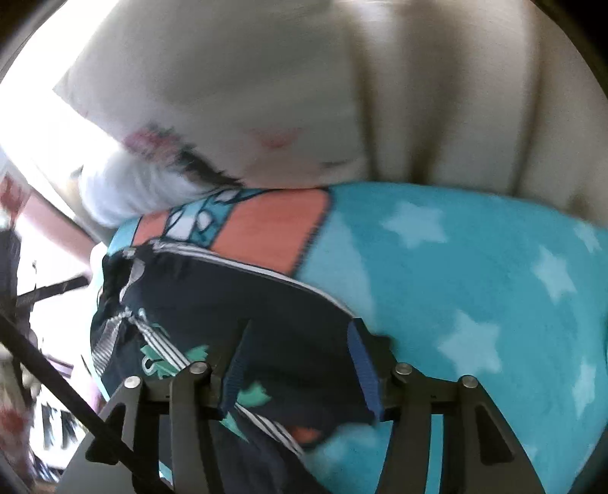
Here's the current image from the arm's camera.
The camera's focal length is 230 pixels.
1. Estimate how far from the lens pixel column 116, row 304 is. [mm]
284 millimeters
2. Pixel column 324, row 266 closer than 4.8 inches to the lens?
no
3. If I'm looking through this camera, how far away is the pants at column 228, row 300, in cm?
22.3 centimeters
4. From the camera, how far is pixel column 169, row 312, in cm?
23.7 centimeters
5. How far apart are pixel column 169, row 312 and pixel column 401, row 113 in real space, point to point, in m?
0.318 meters
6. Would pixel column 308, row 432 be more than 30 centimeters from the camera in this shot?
no
